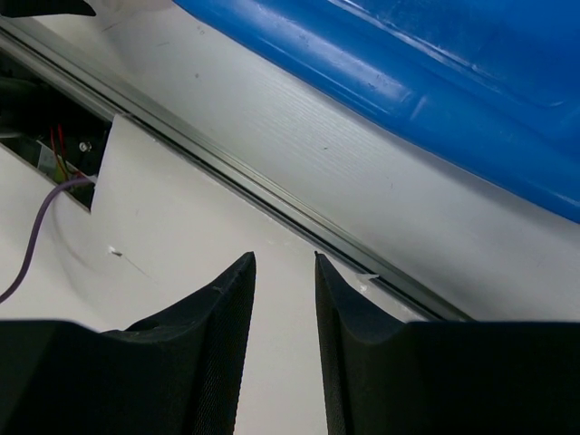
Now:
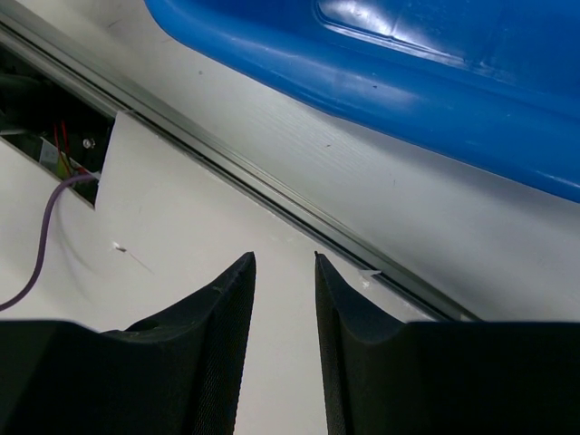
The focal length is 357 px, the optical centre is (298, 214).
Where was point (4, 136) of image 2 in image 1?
[2, 140]
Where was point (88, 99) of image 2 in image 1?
[84, 102]
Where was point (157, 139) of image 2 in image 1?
[153, 142]
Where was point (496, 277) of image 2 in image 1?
[495, 281]
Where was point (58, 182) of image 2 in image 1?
[54, 186]
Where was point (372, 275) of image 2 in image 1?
[370, 279]
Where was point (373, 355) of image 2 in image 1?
on the gripper
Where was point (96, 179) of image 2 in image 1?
[92, 183]
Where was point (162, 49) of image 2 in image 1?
[159, 52]
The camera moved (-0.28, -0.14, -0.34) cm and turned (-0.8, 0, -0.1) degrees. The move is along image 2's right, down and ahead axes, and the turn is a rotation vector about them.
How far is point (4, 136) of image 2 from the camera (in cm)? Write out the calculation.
Same point in image 1: (2, 140)
Lens distortion: small
With the camera's turn undone = (2, 140) rotated by (0.8, 0, 0.1) degrees = (1, 134)
Parallax in x = 1 − 4 = -3 px, too small to triangulate
Depth by eye ≈ 45.1 cm
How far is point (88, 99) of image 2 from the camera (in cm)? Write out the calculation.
Same point in image 1: (84, 102)
Lens distortion: small
With the camera's turn undone = (84, 102) rotated by (0.8, 0, 0.1) degrees = (83, 96)
Parallax in x = 83 − 88 = -5 px, too small to triangulate
Depth by eye ≈ 39.0 cm
